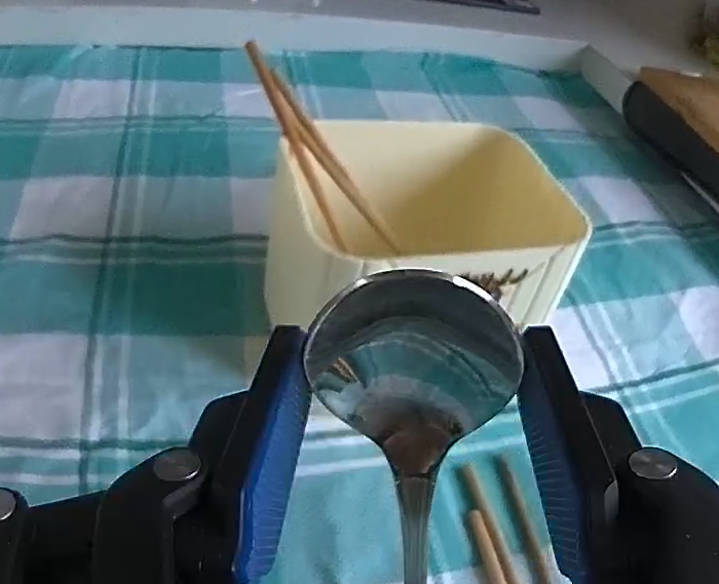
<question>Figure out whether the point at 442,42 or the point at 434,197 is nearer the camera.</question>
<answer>the point at 434,197</answer>
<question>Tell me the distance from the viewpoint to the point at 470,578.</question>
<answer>roughly 308 mm</answer>
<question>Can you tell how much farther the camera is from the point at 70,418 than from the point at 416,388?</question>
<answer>roughly 225 mm</answer>
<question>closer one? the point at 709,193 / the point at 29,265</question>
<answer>the point at 29,265</answer>
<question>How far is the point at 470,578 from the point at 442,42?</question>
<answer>roughly 639 mm</answer>
